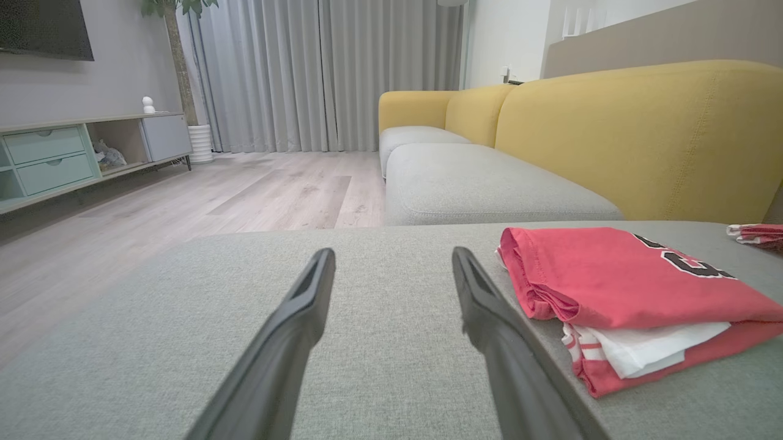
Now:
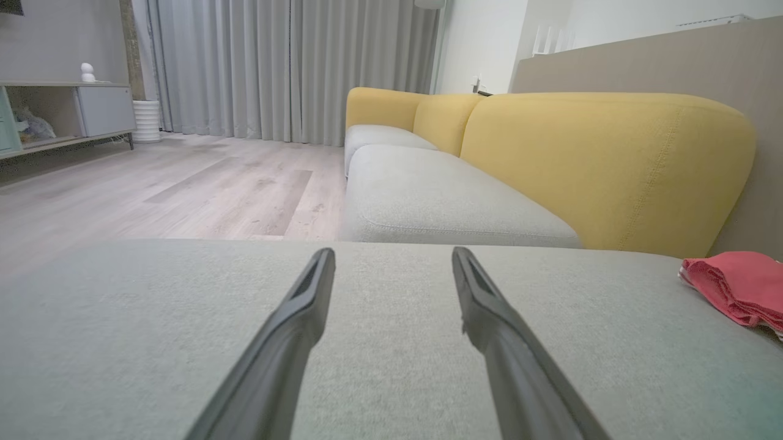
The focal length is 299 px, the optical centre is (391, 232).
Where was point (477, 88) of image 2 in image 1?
[507, 78]
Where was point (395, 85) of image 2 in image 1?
[424, 86]
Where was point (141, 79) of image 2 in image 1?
[193, 106]
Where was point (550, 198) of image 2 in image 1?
[590, 178]
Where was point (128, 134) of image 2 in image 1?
[186, 157]
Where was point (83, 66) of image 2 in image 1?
[144, 99]
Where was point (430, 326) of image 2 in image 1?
hidden
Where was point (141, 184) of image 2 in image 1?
[203, 200]
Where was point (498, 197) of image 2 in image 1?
[535, 180]
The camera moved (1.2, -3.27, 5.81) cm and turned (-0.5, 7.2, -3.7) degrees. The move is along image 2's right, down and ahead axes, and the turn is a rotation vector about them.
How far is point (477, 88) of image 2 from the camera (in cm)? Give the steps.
Same point in image 1: (507, 78)
Lens distortion: small
With the camera's turn undone = (507, 78) rotated by (0.5, -7.2, 3.7) degrees = (475, 87)
Disparity in x = 475 − 477 = -2 px, too small to triangulate
Estimated depth ≈ 214.7 cm
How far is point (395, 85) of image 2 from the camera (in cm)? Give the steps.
Same point in image 1: (424, 86)
Lens distortion: small
With the camera's turn undone = (424, 86) rotated by (0.5, -7.2, 3.7) degrees = (396, 85)
Disparity in x = 396 − 395 = 1 px, too small to triangulate
Estimated depth ≈ 336.2 cm
